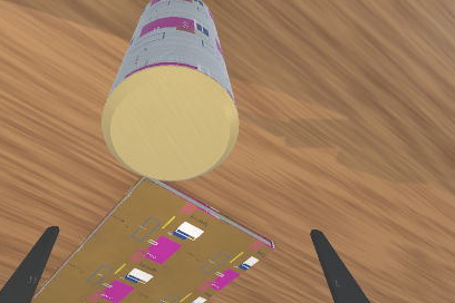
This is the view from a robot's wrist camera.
How far in front of the end effector tip, along its axis, is the book?
13.5 centimeters
How far ahead, along the approach direction, is the can from the gripper fingers?
1.3 centimeters
Is the closest approach of the TCP's axis to the point at (344, 44) within 5 centimeters? Return a boolean.
False
